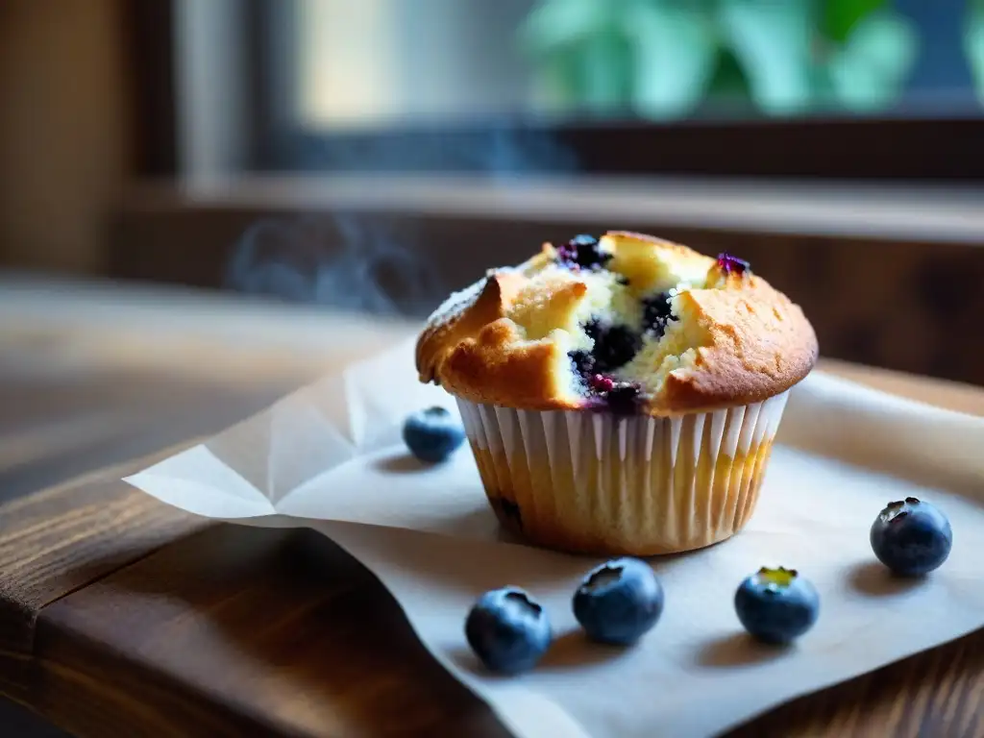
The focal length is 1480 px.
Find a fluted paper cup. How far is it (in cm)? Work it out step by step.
Pixel: (623, 476)
Edge pixels: (481, 476), (762, 476)
Size in the image = 762 - 481 = 281 px
Real size ~ 5.3 cm
Distance = focal length * real size / size in the image = 1480 * 5.3 / 281 = 27.9 cm
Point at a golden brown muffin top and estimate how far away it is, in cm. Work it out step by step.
Pixel: (617, 332)
Edge pixels: (419, 337), (812, 329)
Size in the image = sqrt((812 - 419)**2 + (337 - 329)**2) = 393 px
Real size ~ 7.5 cm
Distance = focal length * real size / size in the image = 1480 * 7.5 / 393 = 28.2 cm
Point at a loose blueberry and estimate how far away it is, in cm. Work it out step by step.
Pixel: (619, 602)
Edge pixels: (581, 627), (655, 575)
Size in the image = sqrt((655 - 581)**2 + (627 - 575)**2) = 90 px
Real size ~ 1.5 cm
Distance = focal length * real size / size in the image = 1480 * 1.5 / 90 = 24.7 cm
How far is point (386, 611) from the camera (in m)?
0.254
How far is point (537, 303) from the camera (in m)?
0.287
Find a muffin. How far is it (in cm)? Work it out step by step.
Pixel: (620, 391)
Edge pixels: (419, 376), (785, 400)
Size in the image = sqrt((785 - 419)**2 + (400 - 376)**2) = 367 px
Real size ~ 6.9 cm
Distance = focal length * real size / size in the image = 1480 * 6.9 / 367 = 27.8 cm
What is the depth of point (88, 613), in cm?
25.3
